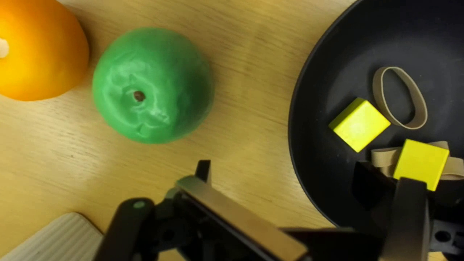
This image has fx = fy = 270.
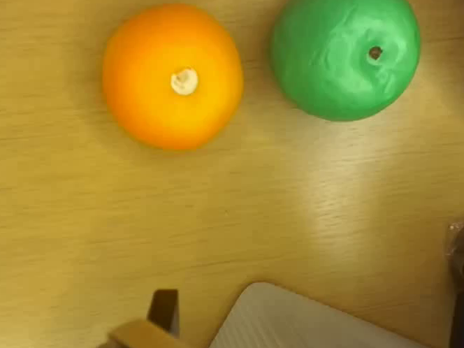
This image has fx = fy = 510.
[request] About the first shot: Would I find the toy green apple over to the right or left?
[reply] Left
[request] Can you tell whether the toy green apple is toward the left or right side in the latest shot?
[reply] Right
